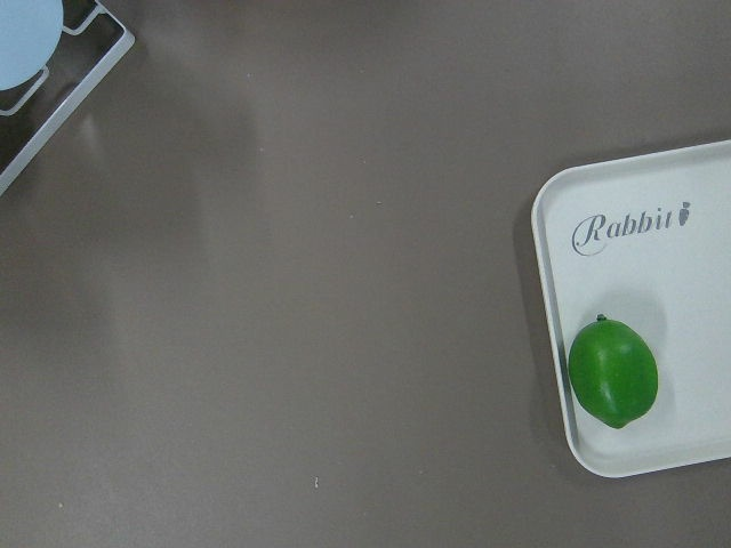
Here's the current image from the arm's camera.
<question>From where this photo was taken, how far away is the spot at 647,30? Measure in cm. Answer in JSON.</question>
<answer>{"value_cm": 37.3}</answer>
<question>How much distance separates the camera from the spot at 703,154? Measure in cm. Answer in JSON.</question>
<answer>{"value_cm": 37.3}</answer>
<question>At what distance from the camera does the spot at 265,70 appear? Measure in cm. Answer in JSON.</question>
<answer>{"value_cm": 37.0}</answer>
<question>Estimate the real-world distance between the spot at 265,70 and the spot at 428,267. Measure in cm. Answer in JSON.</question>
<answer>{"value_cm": 17.9}</answer>
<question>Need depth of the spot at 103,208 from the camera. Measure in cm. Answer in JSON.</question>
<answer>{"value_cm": 37.3}</answer>
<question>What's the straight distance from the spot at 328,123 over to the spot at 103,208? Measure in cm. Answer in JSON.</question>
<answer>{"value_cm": 16.9}</answer>
